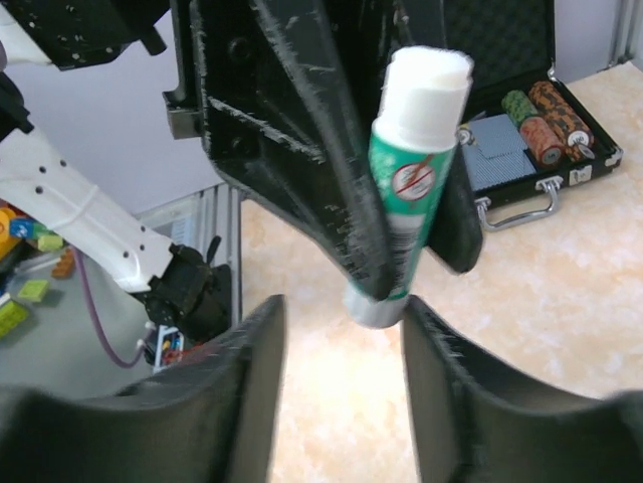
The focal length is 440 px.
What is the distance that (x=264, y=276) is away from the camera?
664 millimetres

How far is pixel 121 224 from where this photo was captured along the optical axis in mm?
489

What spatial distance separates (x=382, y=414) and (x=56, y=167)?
415 mm

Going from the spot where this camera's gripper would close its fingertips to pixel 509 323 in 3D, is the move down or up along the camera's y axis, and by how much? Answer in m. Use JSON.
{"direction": "down", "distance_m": 0.073}

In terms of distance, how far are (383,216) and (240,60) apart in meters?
0.067

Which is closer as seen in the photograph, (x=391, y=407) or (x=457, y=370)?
(x=457, y=370)

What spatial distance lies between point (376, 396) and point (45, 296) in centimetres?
64.3

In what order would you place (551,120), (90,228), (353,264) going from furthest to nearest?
(551,120)
(90,228)
(353,264)

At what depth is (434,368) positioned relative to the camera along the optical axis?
0.091 m

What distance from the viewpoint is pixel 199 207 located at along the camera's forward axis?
0.818m

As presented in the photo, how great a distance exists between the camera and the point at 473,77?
684 mm

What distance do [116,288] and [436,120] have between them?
2.528ft

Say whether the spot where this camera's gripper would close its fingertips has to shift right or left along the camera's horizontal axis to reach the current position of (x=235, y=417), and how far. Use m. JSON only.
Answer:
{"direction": "left", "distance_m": 0.024}

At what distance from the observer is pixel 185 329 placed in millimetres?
589

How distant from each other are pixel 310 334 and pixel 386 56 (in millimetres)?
483

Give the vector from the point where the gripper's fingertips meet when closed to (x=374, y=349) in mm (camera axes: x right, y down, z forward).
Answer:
(57, 110, 376)

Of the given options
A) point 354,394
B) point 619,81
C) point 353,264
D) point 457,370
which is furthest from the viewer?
point 619,81

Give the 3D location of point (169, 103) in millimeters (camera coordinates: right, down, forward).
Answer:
(-50, -46, 148)

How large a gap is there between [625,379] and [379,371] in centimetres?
25.6

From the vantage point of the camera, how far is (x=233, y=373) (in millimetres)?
85

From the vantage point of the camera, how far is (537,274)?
0.509 m

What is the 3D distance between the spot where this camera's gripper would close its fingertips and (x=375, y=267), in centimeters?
5.1

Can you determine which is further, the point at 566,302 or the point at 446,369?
the point at 566,302

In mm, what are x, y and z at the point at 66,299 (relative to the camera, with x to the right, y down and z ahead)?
(-440, 101, 784)

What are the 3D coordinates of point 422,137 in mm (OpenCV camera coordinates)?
(22, -22, 92)

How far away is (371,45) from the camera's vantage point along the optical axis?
0.415 feet

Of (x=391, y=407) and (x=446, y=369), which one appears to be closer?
(x=446, y=369)
